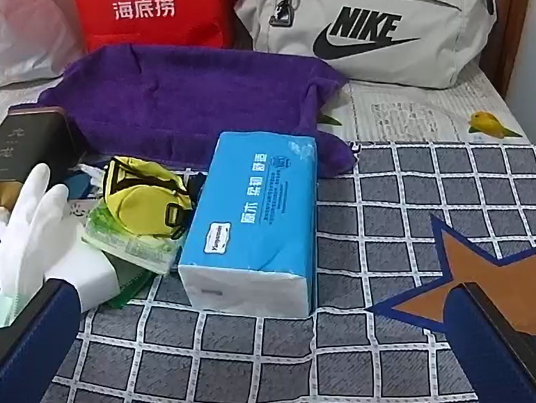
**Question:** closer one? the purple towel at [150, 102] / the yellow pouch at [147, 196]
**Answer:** yellow pouch

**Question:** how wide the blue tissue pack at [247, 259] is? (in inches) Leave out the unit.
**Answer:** 3.5

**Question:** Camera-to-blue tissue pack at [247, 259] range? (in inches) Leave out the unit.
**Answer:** 11.0

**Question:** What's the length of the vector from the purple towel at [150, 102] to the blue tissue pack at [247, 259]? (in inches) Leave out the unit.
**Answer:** 12.7

